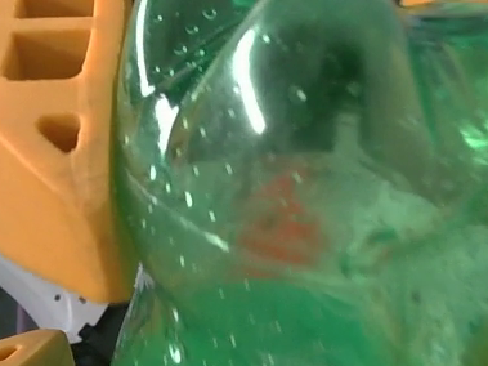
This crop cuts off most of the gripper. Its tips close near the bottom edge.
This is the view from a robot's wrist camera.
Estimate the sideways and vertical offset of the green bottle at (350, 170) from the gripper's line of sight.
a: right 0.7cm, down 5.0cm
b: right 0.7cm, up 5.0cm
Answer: b: right 0.7cm, up 5.0cm
